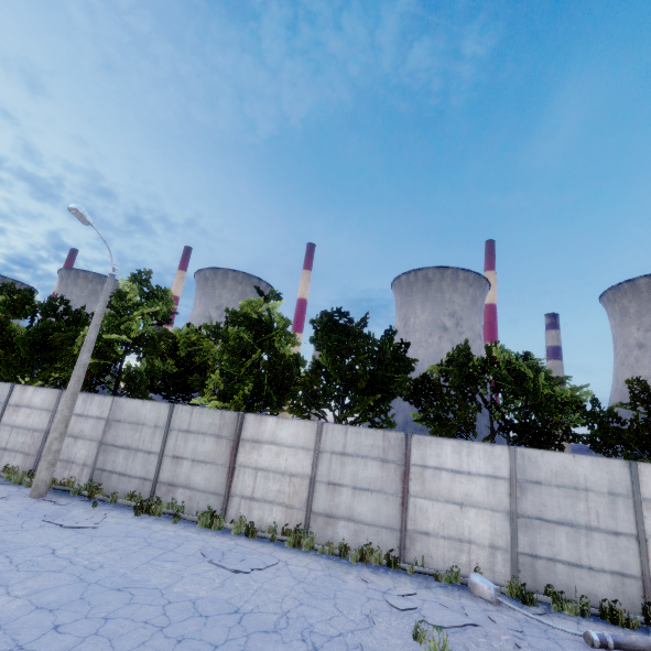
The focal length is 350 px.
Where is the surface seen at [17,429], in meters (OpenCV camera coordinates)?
(-13.70, 4.65, 15.84)

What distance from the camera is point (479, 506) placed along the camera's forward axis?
10.2m

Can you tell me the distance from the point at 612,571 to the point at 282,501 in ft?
30.7

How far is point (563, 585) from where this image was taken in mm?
9178

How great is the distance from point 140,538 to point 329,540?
17.9ft

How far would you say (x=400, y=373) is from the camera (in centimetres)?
1732

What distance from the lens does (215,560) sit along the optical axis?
29.1ft

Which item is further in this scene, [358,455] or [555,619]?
[358,455]

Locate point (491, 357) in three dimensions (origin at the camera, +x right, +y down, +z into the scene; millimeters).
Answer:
(7376, 1459, 15501)

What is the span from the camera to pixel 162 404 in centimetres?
1406

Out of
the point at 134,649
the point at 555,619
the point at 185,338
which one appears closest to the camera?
the point at 134,649

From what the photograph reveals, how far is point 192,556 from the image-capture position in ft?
29.3

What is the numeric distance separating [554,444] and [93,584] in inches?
651

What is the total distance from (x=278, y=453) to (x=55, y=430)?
8147mm

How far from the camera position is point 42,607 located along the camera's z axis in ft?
19.6

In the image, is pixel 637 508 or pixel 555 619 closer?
pixel 555 619

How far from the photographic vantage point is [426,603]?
800 cm

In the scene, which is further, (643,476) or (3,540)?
(643,476)

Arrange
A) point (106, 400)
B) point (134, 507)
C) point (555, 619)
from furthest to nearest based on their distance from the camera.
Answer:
point (106, 400) > point (134, 507) > point (555, 619)

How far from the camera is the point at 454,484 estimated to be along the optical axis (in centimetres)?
1058

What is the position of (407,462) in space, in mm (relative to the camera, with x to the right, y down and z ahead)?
(2590, 4364, 11111)

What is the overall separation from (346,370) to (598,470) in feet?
30.2

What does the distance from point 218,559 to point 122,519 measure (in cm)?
433
